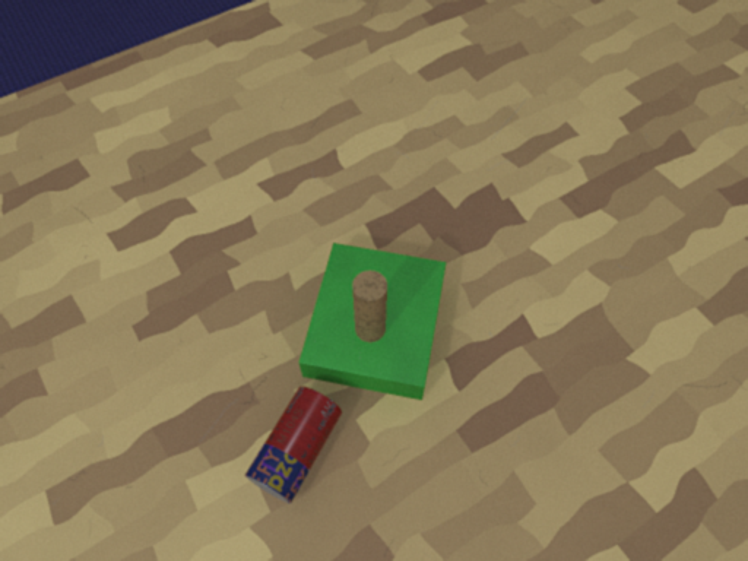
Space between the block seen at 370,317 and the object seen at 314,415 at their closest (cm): 1.1 cm
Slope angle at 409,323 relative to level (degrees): 0 degrees
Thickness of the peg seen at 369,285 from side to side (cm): 1.6 cm
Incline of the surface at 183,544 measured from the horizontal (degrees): 0 degrees
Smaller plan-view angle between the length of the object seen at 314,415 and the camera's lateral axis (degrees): 62 degrees
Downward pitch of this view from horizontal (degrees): 60 degrees
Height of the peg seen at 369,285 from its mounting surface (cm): 4.6 cm
